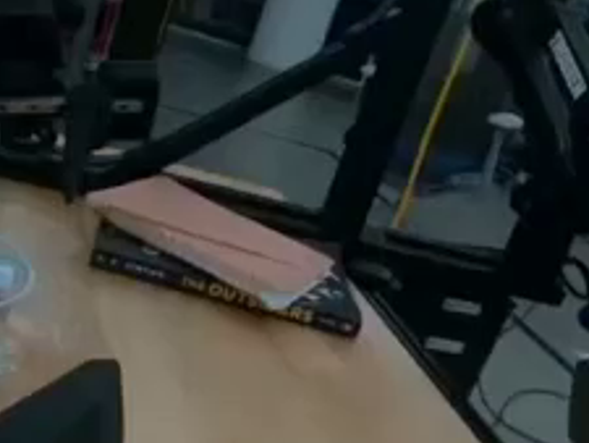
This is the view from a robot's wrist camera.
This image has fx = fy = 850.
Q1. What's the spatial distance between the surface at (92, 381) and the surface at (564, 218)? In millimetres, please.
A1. Somewhere around 835 mm.

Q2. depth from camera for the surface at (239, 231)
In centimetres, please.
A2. 69.0 cm or so.

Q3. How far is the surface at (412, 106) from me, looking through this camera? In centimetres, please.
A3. Looks like 78.3 cm.

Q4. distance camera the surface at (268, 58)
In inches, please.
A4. It's roughly 195.5 in from the lens.

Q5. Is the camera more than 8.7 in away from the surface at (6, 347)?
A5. Yes

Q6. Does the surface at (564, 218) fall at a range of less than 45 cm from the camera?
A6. No

